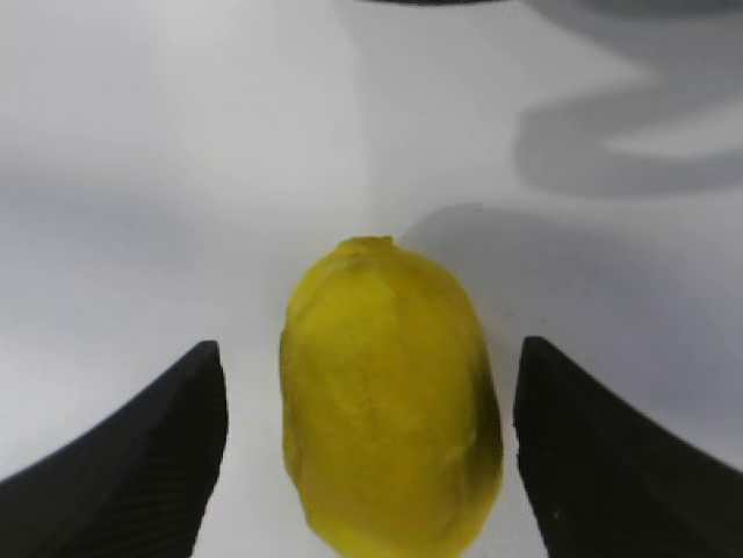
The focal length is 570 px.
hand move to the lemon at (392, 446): 0.2 inches to the right, 0.0 inches down and 0.8 inches back
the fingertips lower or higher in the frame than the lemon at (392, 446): higher
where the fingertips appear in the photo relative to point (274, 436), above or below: above
